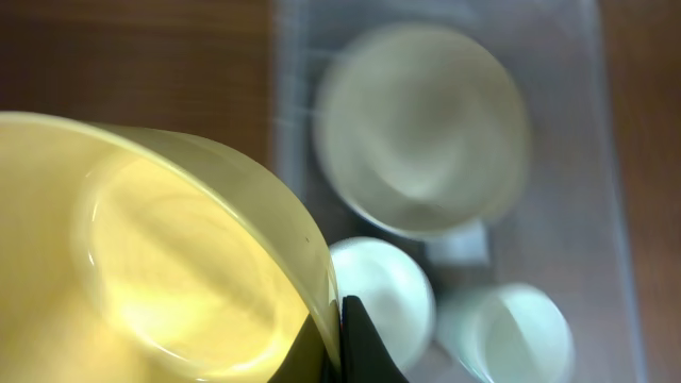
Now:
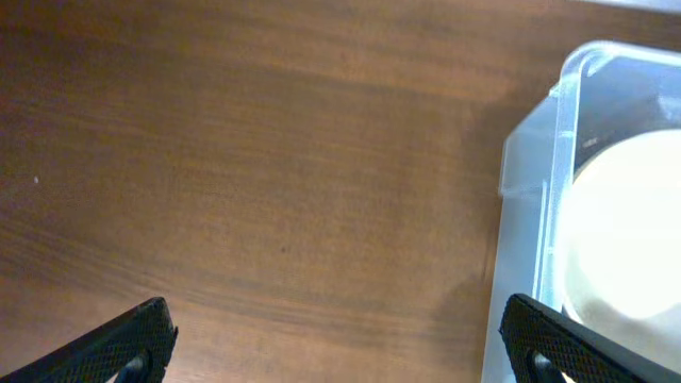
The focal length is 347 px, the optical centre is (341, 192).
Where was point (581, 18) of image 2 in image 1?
out of view
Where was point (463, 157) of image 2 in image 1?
[257, 87]
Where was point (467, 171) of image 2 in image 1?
[263, 99]
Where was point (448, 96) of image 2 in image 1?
[237, 31]
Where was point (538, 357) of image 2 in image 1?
on the gripper
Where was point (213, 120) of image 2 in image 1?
out of view
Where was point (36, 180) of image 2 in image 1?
out of view
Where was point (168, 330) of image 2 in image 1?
on the gripper
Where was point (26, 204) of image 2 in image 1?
out of view
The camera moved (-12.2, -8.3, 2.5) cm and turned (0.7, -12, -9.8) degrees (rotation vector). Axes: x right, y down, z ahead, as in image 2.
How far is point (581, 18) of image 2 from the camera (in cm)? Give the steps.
Same point in image 1: out of view, so can't triangulate
Depth by eye ≈ 40.0 cm
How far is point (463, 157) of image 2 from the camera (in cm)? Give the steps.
Same point in image 1: (257, 87)
Lens distortion: small
With the camera's turn undone = (257, 87) rotated by (-0.7, 12, 9.8) degrees = (349, 88)
Disparity in x = 349 − 463 = -114 px
Pixels from centre = 349 − 341 = 8 px
Depth = (focal length × move right − pixels from centre × move ahead) / disparity = (347 × (-12.2) − 8 × 2.5) / (-114) = (-4233.4 − 20) / (-114) = -4253.4 / (-114) = 37.3 cm
